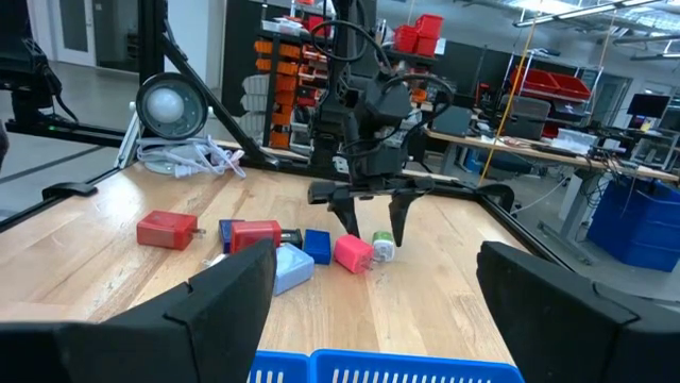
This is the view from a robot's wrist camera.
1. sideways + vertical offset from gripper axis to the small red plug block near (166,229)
8.6 inches left, 5.0 inches down
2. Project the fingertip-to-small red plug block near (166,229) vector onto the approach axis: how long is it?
around 10.5 inches
